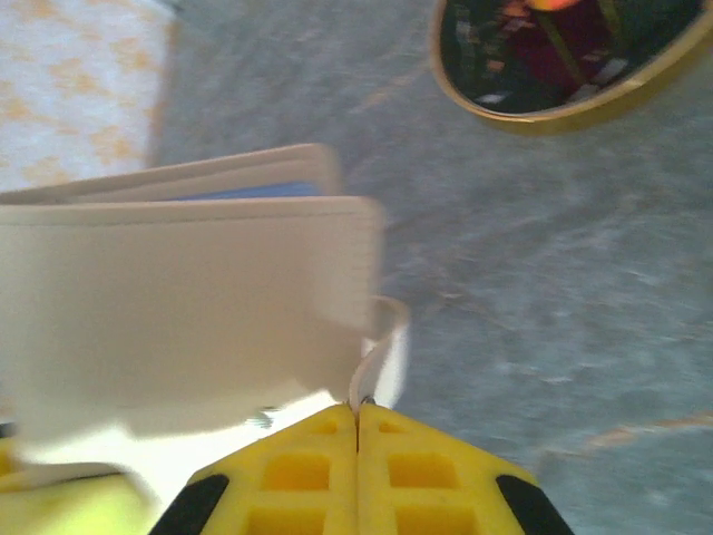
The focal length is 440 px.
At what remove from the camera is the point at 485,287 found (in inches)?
9.36

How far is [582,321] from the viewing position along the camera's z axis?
0.203 meters

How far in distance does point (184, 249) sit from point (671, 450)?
0.646ft

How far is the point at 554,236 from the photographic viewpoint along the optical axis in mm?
219

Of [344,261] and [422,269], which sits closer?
[344,261]

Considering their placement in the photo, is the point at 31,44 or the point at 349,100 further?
the point at 31,44

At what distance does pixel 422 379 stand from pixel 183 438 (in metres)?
0.170

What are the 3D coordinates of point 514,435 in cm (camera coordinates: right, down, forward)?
(7.5, 8.4, 21.3)

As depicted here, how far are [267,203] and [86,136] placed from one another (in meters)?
0.631

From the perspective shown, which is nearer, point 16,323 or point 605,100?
point 16,323

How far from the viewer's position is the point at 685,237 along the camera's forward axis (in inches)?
7.21

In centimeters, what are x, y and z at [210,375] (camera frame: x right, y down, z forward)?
(-3.4, 2.5, 9.8)

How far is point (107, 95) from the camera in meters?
0.611

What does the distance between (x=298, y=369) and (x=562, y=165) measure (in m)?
0.185

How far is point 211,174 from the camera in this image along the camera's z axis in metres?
0.109

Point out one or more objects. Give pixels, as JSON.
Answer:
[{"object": "blue credit card", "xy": [262, 190]}]

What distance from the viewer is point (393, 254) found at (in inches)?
11.13

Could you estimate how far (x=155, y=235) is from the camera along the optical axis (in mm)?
87
